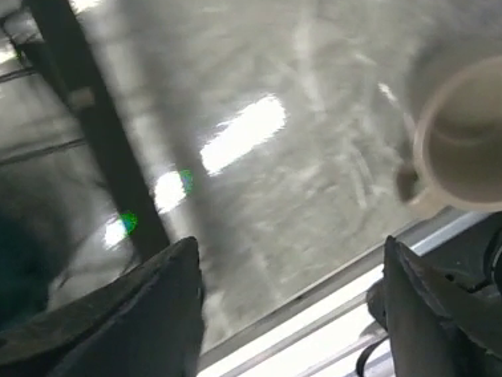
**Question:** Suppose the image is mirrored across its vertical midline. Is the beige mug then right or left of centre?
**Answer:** left

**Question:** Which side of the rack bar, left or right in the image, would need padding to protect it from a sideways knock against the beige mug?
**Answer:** right

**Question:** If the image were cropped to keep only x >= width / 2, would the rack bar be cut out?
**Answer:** yes

